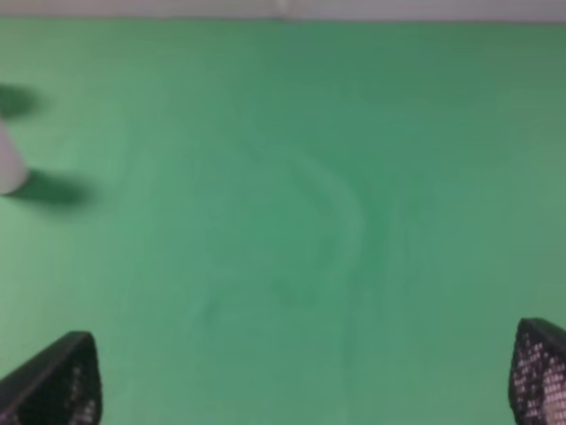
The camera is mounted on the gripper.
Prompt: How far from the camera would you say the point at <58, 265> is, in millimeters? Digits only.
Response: 345

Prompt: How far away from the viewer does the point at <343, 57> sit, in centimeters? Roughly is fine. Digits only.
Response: 49

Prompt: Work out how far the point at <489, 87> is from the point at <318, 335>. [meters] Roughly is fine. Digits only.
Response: 0.27

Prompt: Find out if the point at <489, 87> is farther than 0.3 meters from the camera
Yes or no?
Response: Yes.

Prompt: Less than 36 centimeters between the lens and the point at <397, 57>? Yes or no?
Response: No.

